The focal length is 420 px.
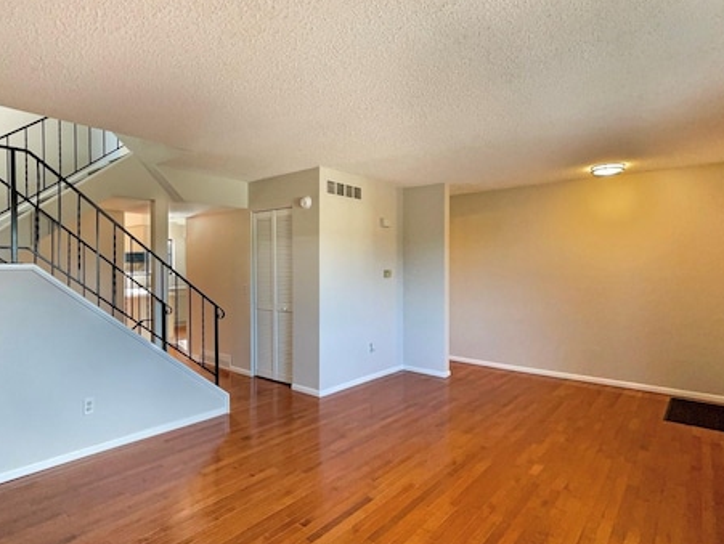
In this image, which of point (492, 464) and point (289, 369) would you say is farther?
point (289, 369)

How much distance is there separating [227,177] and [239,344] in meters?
2.23

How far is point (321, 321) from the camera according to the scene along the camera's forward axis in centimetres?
469

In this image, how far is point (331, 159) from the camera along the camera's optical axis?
4.26 meters

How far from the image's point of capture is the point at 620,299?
5.16m

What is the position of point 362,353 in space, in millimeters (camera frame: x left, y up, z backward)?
(20, -1005, -5264)

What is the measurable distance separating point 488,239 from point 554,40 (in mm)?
4208

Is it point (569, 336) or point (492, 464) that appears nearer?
point (492, 464)

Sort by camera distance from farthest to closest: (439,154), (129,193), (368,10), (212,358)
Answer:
(212,358) → (129,193) → (439,154) → (368,10)

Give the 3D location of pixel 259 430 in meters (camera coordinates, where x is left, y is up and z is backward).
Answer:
(0.91, -1.39, -3.70)

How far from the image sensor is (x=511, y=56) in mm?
2176

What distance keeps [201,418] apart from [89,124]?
2.67 m

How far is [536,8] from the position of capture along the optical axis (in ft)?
5.79

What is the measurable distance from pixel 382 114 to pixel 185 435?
3.07 metres

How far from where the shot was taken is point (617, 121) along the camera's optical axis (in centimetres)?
321

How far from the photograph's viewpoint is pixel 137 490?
269cm

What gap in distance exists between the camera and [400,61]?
86.7 inches

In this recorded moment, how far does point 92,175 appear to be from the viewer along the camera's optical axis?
4.64 metres

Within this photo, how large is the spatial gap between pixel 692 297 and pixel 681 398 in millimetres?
1088

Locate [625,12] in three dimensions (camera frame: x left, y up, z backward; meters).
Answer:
(-1.09, 1.09, -1.81)

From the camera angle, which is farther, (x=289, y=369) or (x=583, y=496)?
(x=289, y=369)

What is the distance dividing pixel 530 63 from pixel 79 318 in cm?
341

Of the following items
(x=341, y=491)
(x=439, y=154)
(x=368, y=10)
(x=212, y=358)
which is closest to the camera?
(x=368, y=10)
